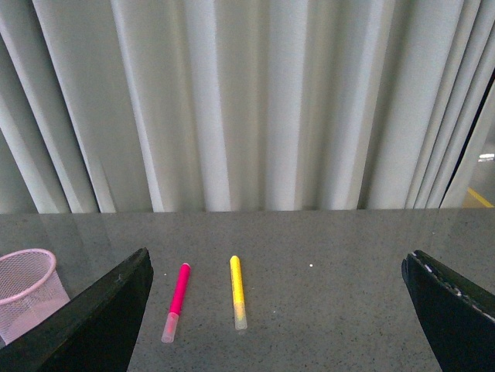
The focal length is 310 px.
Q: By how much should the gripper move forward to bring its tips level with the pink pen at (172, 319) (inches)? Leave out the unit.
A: 7.7
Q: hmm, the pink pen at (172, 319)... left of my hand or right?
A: left
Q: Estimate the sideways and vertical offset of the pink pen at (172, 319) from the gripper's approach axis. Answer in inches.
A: left by 4.3, down by 11.4
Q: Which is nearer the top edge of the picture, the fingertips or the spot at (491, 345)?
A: the fingertips
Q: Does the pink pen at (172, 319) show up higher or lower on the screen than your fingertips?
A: lower
